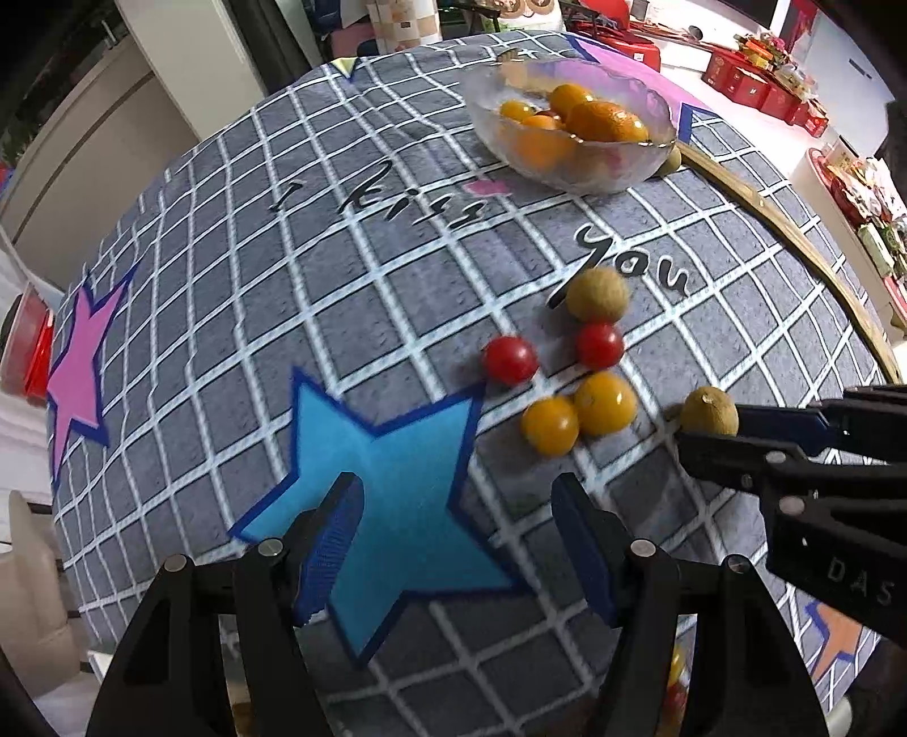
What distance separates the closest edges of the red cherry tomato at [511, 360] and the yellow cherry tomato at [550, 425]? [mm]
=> 10 mm
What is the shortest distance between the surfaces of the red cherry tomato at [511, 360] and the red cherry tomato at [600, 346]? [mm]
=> 17 mm
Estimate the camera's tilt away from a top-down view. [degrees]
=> 19 degrees
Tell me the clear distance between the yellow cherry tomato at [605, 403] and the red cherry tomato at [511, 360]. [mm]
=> 18 mm
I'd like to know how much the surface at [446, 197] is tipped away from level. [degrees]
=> 0 degrees
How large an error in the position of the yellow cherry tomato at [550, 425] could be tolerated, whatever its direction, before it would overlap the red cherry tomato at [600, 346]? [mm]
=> 19 mm
